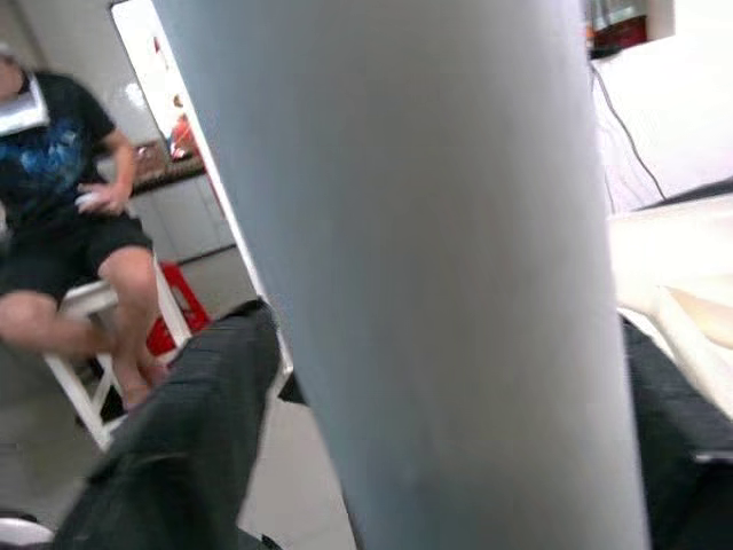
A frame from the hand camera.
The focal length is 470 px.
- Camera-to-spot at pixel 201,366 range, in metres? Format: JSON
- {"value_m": 0.072}
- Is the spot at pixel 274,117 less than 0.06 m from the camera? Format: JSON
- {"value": true}
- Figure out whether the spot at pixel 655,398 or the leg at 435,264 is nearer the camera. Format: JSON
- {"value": "leg at 435,264"}
